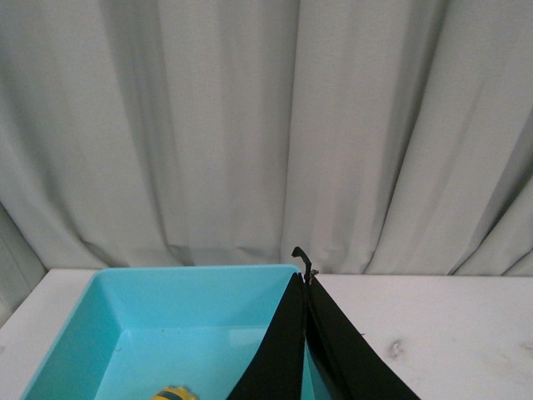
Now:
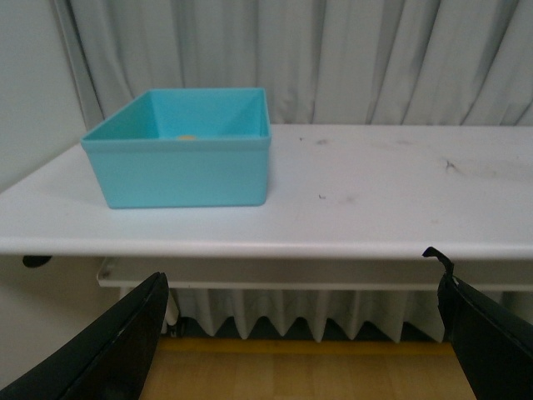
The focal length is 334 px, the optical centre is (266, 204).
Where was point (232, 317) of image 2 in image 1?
hidden
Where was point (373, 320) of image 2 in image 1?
hidden
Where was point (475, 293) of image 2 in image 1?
on the gripper
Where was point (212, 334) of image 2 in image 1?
hidden
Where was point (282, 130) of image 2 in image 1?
hidden
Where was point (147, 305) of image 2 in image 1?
on the gripper
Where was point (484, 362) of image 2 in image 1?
on the gripper
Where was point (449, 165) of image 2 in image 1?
hidden
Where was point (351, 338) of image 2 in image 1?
hidden
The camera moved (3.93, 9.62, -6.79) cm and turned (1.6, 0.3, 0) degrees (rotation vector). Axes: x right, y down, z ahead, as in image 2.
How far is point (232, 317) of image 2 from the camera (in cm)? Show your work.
In image 1: hidden, so can't triangulate
Depth ≈ 103.6 cm
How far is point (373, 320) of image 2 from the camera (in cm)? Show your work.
In image 1: hidden, so can't triangulate
Depth ≈ 96.2 cm
